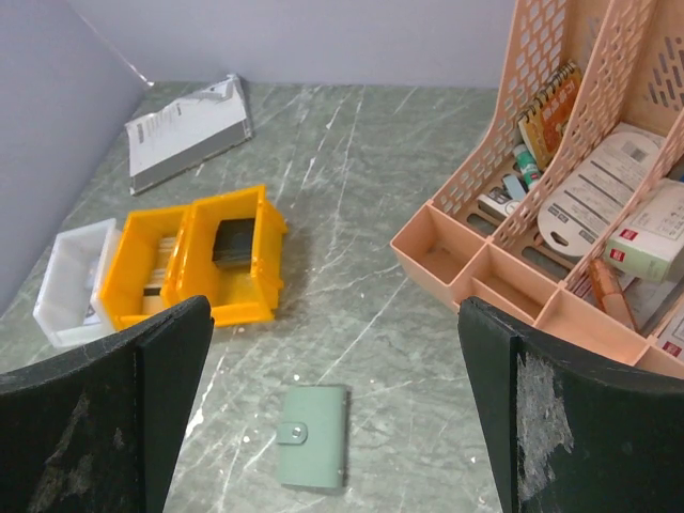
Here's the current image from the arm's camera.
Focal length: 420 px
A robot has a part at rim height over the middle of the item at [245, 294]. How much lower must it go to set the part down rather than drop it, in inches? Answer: 3.0
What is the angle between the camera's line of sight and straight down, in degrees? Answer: 33
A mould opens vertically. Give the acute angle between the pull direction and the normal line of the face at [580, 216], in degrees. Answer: 16
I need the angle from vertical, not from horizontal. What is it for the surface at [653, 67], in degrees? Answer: 1
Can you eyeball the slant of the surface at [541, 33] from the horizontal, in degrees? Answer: 90
